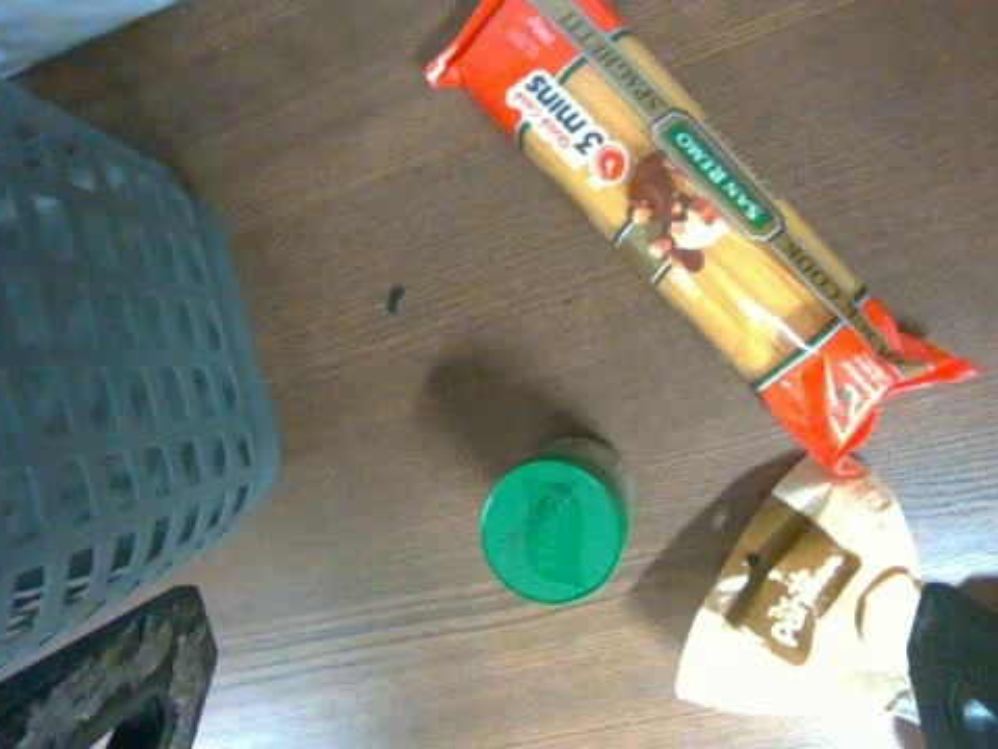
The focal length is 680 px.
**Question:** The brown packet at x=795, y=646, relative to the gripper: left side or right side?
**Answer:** right

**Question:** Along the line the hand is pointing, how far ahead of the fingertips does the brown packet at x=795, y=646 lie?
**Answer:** 6.9 inches

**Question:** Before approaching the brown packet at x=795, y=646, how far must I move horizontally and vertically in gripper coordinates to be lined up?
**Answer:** right 4.4 inches; down 7.5 inches

